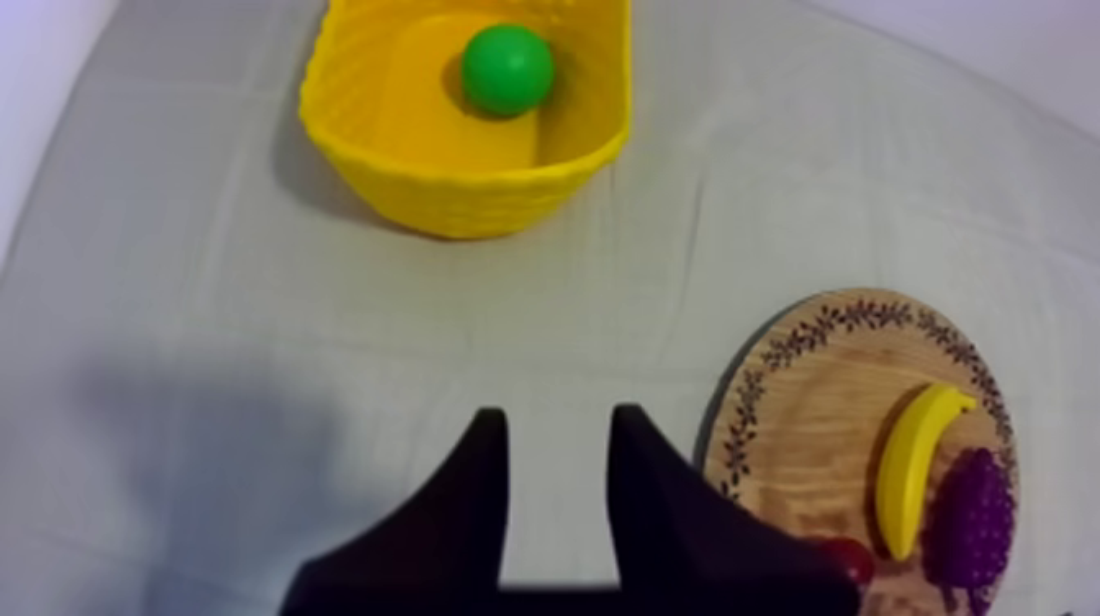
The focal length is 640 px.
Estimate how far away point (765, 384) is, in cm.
44.3
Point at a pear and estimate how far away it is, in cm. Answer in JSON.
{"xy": [506, 69], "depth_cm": 41.5}
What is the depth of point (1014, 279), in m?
0.527
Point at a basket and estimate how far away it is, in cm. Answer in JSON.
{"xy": [444, 187], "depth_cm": 34.1}
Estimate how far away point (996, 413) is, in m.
0.469
